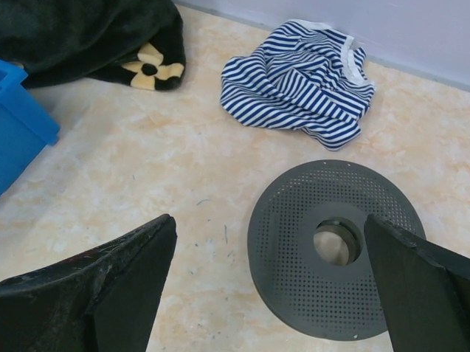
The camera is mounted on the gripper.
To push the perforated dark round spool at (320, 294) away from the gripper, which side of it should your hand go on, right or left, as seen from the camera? left
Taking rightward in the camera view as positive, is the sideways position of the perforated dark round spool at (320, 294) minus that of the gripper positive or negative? positive
